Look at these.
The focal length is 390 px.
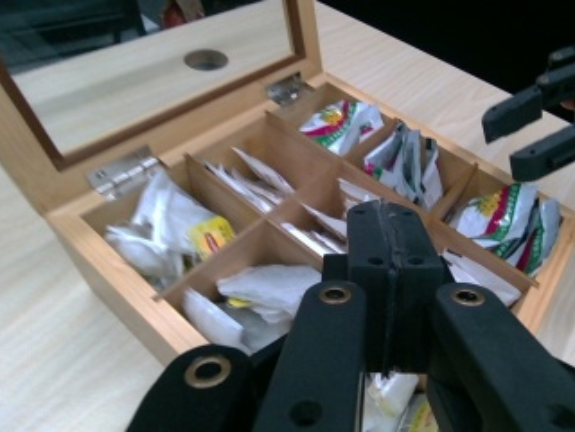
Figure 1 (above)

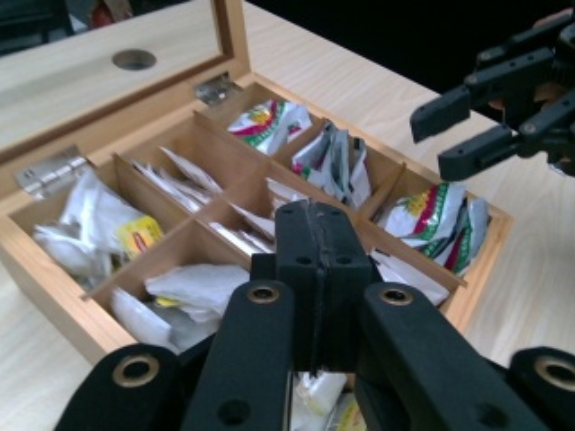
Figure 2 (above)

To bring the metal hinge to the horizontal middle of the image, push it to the right.
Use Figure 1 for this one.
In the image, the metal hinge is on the left.
